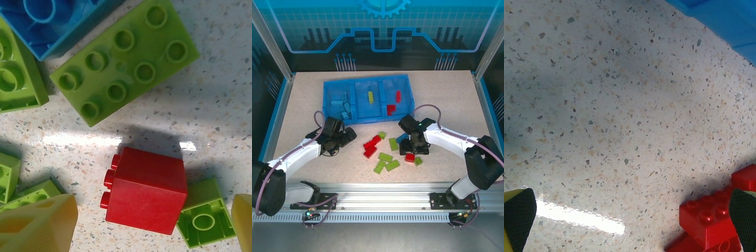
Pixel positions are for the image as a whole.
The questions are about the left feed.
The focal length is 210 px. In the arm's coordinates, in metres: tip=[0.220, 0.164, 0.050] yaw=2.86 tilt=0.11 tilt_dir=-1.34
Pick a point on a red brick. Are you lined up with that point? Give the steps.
Red brick: at (146, 190)
Going straight down, the gripper lands at: (155, 186)
Gap right in the picture ≈ -0.005 m
Gap up in the picture ≈ -0.001 m
Picture right, in the arm's axes = (cos(yaw), sin(yaw)) = (cos(2.86), sin(2.86)) = (-0.961, 0.278)
Picture up, in the arm's axes = (-sin(yaw), cos(yaw)) = (-0.278, -0.961)
Move = gap right × picture right + gap up × picture up = -0.005 × (-0.961, 0.278) + (-0.001) × (-0.278, -0.961) = (0.005, 0.000) m
Target = tip + move = (0.220, 0.164) + (0.005, 0.000) = (0.225, 0.164) m
Distance to move = √(0.005² + 0.000²) = 0.005 m
Lined up (within 0.02 m)? 0.005 < 0.02, so yes
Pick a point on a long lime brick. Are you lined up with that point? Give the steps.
Long lime brick: at (124, 63)
Going straight down, the gripper lands at: (155, 186)
Gap right in the picture ≈ -0.013 m
Gap up in the picture ≈ 0.060 m
Picture right, in the arm's axes = (cos(yaw), sin(yaw)) = (cos(2.86), sin(2.86)) = (-0.961, 0.278)
Picture up, in the arm's axes = (-sin(yaw), cos(yaw)) = (-0.278, -0.961)
Move = gap right × picture right + gap up × picture up = -0.013 × (-0.961, 0.278) + 0.060 × (-0.278, -0.961) = (-0.004, -0.061) m
Target = tip + move = (0.220, 0.164) + (-0.004, -0.061) = (0.216, 0.103) m
Distance to move = √((-0.004)² + (-0.061)²) = 0.061 m
Lined up (within 0.02 m)? 0.061 ≥ 0.02, so no
